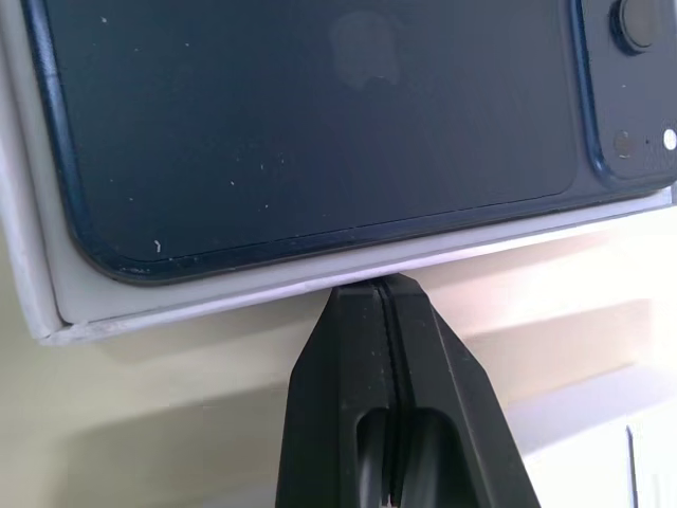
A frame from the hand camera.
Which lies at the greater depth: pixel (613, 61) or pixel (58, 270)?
pixel (613, 61)

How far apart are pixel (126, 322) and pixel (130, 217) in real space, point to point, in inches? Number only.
0.8

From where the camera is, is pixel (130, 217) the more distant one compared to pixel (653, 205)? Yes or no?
No

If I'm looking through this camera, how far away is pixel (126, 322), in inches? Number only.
3.0

